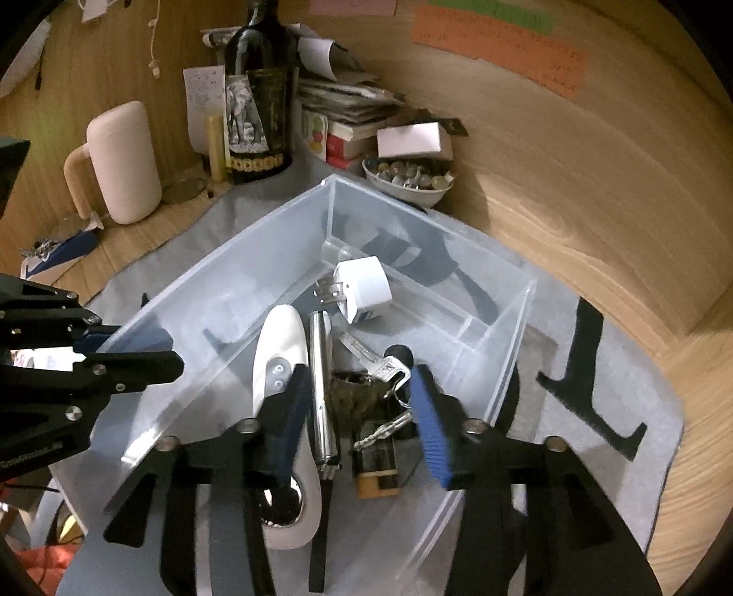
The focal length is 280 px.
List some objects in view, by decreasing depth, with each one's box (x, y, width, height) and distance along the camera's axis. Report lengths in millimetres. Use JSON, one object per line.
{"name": "white bowl", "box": [362, 160, 91, 49], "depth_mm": 284}
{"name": "yellow cylinder", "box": [206, 115, 20, 68], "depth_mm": 269}
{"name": "white small box", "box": [377, 122, 76, 38], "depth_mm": 249}
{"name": "clear plastic bin", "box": [52, 176, 483, 420], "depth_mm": 202}
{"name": "white power adapter", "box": [315, 256, 77, 68], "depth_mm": 184}
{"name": "silver key", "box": [338, 332, 72, 61], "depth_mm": 164}
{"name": "silver metal pen", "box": [309, 311, 32, 169], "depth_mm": 132}

